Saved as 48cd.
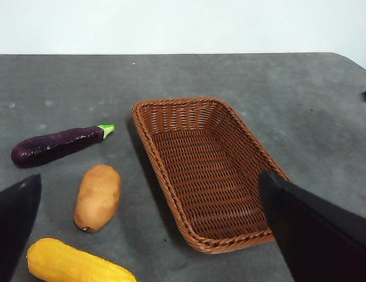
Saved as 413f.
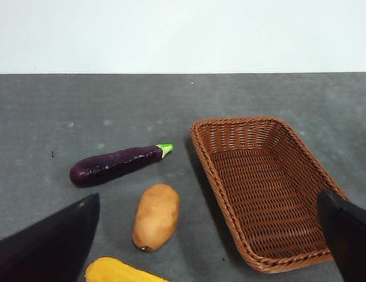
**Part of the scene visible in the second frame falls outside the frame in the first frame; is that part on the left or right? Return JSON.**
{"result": "left"}

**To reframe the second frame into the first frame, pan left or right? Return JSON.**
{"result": "right"}

